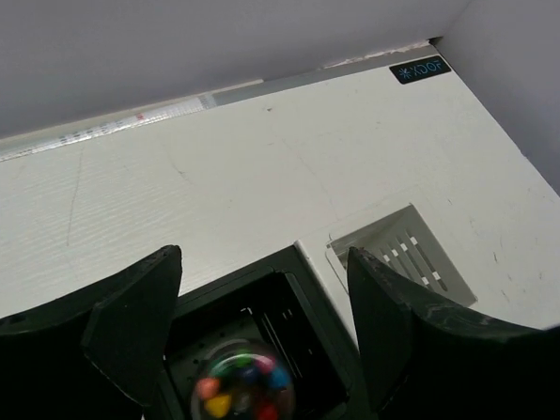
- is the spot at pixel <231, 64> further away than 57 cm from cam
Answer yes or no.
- no
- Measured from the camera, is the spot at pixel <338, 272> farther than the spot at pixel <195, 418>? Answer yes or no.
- yes
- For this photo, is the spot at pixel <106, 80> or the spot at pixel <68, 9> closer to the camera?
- the spot at pixel <68, 9>
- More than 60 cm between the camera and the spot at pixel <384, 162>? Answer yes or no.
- no
